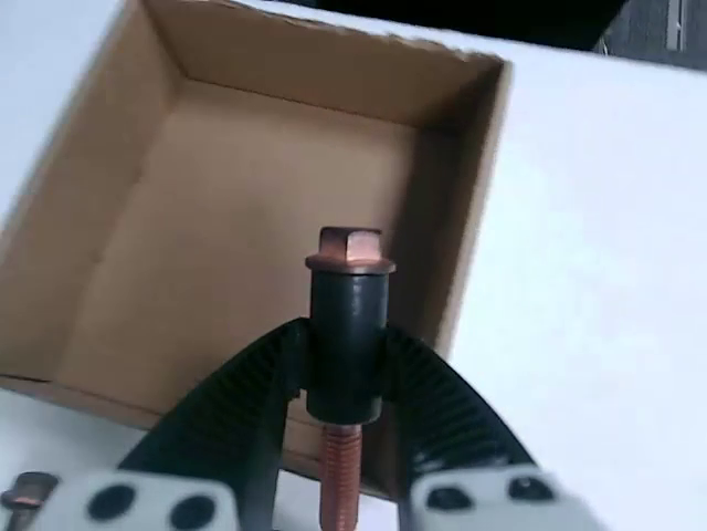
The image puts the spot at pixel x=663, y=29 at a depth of 111.7 cm.
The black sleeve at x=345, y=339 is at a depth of 12.6 cm.
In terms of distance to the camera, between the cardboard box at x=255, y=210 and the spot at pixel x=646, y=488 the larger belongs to the cardboard box at x=255, y=210.
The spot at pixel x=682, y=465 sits 18.2 cm from the camera.
